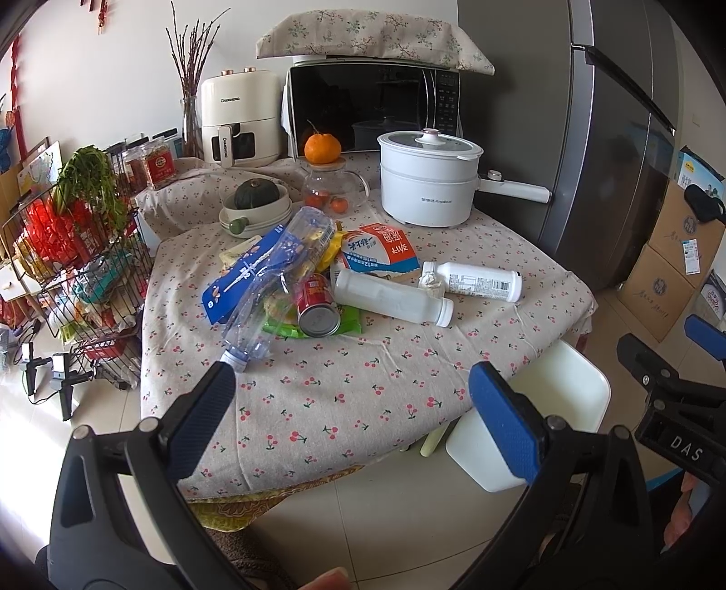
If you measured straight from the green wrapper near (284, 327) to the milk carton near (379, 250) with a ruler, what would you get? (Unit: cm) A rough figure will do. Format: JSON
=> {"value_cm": 20}
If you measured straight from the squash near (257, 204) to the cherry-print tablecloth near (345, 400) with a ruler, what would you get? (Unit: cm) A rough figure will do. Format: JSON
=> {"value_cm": 43}
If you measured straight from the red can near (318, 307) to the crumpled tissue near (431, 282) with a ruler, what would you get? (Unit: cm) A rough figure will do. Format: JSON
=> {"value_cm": 17}
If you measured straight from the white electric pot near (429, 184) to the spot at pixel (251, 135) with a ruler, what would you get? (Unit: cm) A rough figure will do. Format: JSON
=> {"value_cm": 49}
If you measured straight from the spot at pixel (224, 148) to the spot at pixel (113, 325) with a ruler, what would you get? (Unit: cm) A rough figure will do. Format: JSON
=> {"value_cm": 51}
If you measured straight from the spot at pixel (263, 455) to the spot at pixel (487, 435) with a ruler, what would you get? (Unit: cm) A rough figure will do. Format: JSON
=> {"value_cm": 31}
